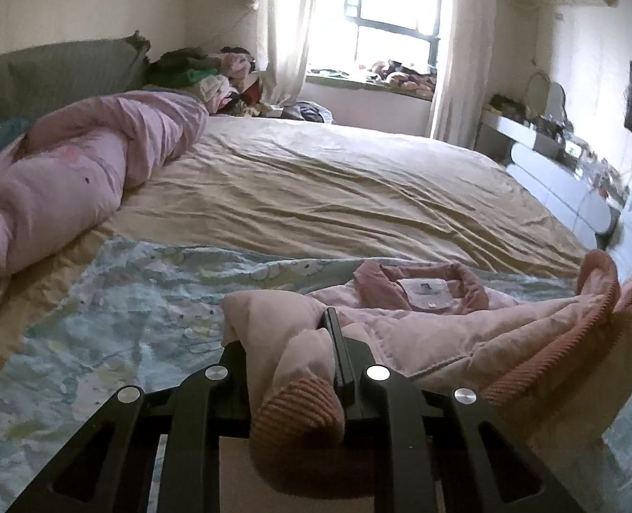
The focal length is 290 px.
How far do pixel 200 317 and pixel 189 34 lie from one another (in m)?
2.815

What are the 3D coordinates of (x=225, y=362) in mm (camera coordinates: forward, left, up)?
(86, 29, -35)

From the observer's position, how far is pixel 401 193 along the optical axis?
2.545 ft

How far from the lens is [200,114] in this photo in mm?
886

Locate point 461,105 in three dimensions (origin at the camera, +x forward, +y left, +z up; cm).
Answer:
(214.6, -136.2, 136.4)

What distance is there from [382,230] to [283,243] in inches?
8.88

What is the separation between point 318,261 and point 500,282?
1.252 feet

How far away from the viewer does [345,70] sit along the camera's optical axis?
2383 millimetres

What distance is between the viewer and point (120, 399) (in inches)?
2.28

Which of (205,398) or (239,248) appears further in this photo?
(239,248)

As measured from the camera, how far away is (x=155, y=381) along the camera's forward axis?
300 mm

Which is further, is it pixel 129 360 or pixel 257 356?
pixel 129 360

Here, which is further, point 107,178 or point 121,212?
point 121,212

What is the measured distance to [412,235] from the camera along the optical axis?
625 mm

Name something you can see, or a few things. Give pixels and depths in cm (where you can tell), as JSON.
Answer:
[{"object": "pink quilted jacket", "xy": [437, 325]}, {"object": "grey headboard", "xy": [37, 74]}, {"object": "bed", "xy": [342, 194], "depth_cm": 74.8}, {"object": "rolled lilac duvet", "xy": [52, 194], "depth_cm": 37.6}, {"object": "pale blue cartoon-print sheet", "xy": [117, 320], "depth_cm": 36.0}]

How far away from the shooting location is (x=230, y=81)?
1.645 meters

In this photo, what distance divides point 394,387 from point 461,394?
0.067ft

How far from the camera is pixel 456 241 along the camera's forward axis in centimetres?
61.6
